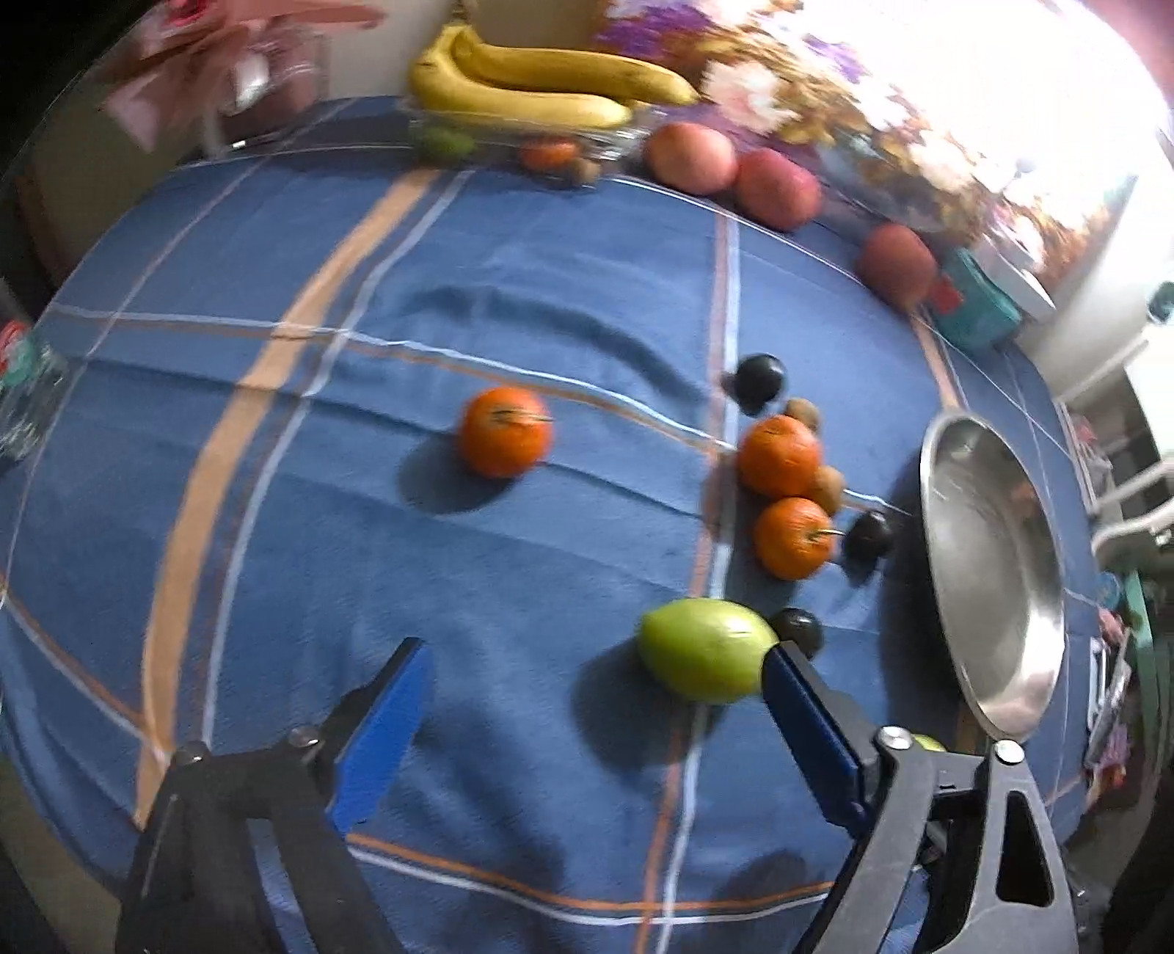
In a photo editor, should I drag the orange @ (507, 432) left or right to bring it horizontally closer to the green fruit @ (703, 647)? Answer: right
Sweeping your gaze down the frame from its upper edge, which would you notice first, the orange @ (507, 432) or the green fruit @ (703, 647)? Answer: the orange
